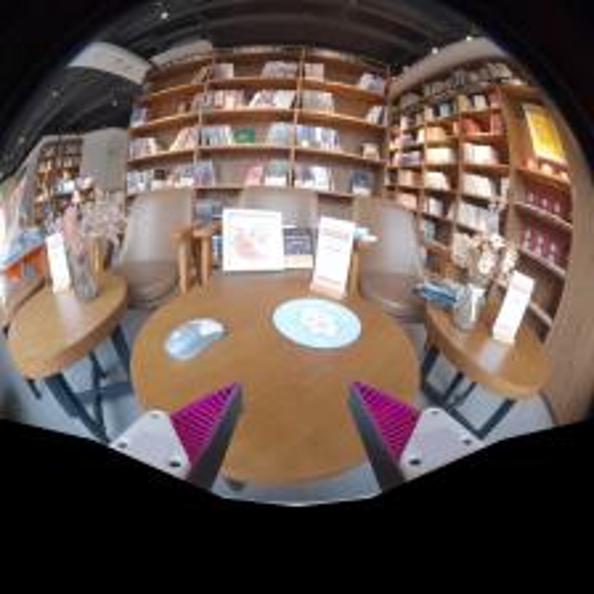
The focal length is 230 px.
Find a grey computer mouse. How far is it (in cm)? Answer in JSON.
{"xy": [194, 338], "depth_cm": 37.8}
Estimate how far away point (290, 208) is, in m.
1.176
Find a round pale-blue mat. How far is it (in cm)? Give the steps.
Location: (316, 324)
Edge pixels: (274, 324), (359, 324)
Size in pixels = 359 − 274 = 85 px
Physical size ≈ 19.6 cm
Depth = focal length × physical size ÷ size in pixels = 230 × 19.6 ÷ 85 = 53.0 cm
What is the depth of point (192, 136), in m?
1.559
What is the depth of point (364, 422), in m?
0.109
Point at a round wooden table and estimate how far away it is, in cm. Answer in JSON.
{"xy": [279, 399], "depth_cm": 32.1}
